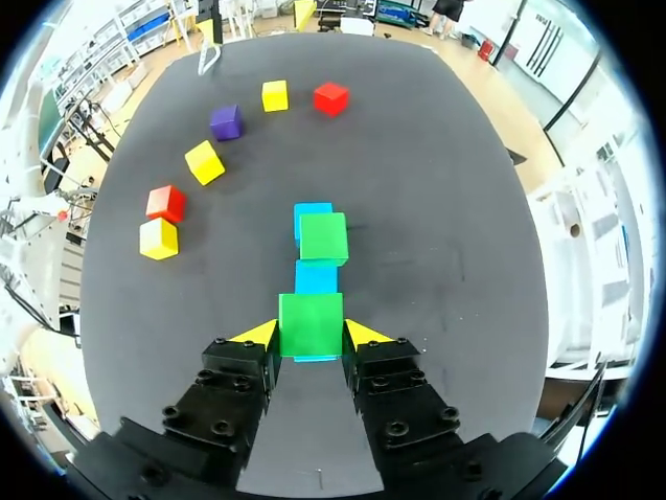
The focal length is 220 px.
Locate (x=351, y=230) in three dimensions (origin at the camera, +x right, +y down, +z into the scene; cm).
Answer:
(1.7, -1.8, 20.2)

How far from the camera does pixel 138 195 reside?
19.3cm

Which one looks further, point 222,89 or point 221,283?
point 222,89

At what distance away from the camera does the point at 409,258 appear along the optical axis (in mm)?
200

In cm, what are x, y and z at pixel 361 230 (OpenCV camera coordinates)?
(2.6, -1.8, 20.3)

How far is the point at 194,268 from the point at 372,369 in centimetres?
18.5

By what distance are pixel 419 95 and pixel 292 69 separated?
0.211 m

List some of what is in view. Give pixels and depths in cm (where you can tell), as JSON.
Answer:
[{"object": "blue cube", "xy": [314, 358]}, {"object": "green cube", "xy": [311, 318], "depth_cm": 9.5}]

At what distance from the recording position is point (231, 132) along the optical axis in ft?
0.687

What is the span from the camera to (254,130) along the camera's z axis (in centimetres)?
22.6

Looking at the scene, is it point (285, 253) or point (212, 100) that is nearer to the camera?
point (285, 253)

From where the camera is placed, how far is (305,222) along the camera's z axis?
0.451ft

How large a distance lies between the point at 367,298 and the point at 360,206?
86 mm

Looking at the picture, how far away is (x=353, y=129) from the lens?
0.772ft

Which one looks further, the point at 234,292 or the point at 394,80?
the point at 394,80

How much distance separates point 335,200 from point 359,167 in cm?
4.8

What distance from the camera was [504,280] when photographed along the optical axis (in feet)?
0.665

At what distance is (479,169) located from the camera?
24.0 centimetres
